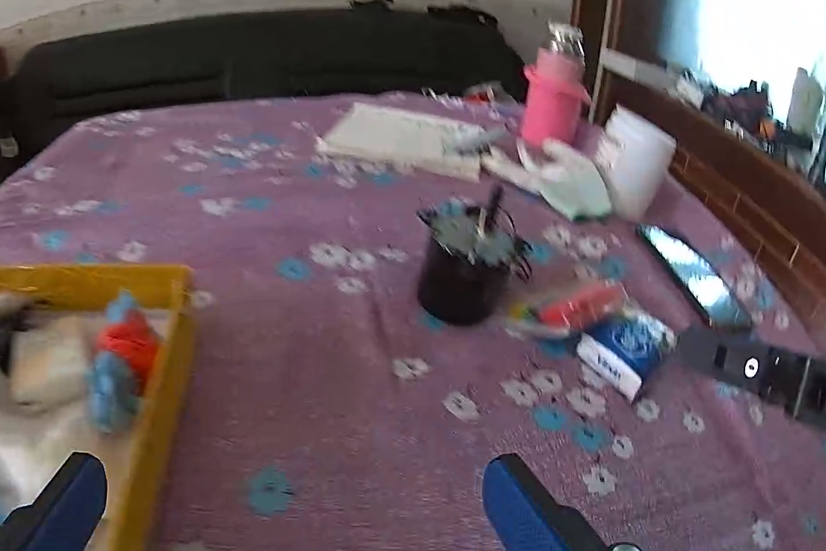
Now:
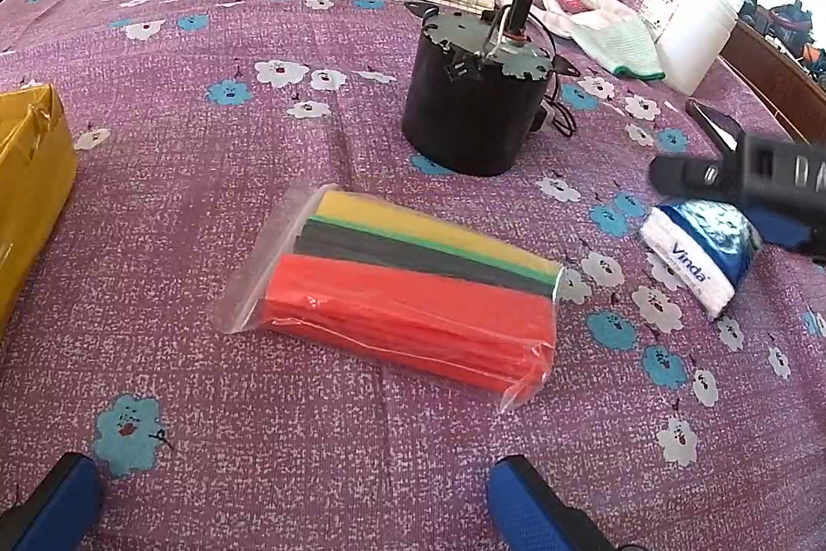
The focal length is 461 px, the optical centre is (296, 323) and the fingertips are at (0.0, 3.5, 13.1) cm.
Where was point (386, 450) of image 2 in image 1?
[418, 492]
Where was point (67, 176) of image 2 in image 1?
[197, 331]
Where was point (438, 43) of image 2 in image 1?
[443, 245]
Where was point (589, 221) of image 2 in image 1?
[539, 349]
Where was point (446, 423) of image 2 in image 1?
[449, 477]
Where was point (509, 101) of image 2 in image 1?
[487, 276]
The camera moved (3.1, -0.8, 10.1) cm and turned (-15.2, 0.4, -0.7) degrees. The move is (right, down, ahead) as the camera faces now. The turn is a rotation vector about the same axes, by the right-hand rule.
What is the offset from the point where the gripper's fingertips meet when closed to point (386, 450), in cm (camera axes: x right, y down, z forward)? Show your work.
Match in image 1: (418, 492)
Lens distortion: too large to triangulate
Estimated depth ≈ 11.5 cm
Right of the camera = (x - centre x) · depth / focal length = (386 - 296) · 11.5 / 461 = 2.2 cm
Down from the camera = (y - centre y) · depth / focal length = (450 - 323) · 11.5 / 461 = 3.2 cm
Offset = (right, down, depth) - fingertips = (2.2, 3.2, 11.5) - (0.0, 3.5, 13.1) = (2.2, -0.3, -1.6) cm
Is that point where the fingertips would close? maybe
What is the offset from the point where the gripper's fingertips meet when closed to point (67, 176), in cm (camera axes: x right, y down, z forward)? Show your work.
Match in image 1: (197, 331)
Lens distortion: too large to triangulate
Estimated depth ≈ 16.2 cm
Right of the camera ≈ -9.2 cm
Down from the camera ≈ -5.9 cm
Offset = (right, down, depth) - fingertips = (-9.2, -5.9, 16.2) - (0.0, 3.5, 13.1) = (-9.2, -9.4, 3.1) cm
Is that point where the fingertips would close? no
